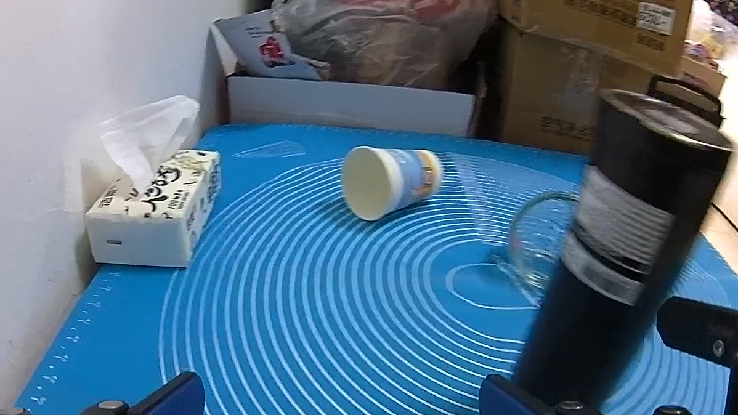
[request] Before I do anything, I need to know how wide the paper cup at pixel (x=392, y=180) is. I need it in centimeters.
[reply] Approx. 6.1 cm.
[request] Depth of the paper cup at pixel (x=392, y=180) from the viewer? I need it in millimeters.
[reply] Approx. 399 mm.
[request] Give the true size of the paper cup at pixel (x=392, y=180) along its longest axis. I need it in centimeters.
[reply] Approx. 9.8 cm.
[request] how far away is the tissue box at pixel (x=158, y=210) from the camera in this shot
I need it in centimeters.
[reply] Approx. 33.6 cm.
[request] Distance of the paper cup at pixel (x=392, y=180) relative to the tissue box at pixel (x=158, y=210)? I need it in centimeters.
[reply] Approx. 20.0 cm.
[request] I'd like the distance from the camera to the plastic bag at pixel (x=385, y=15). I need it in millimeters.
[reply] Approx. 611 mm.
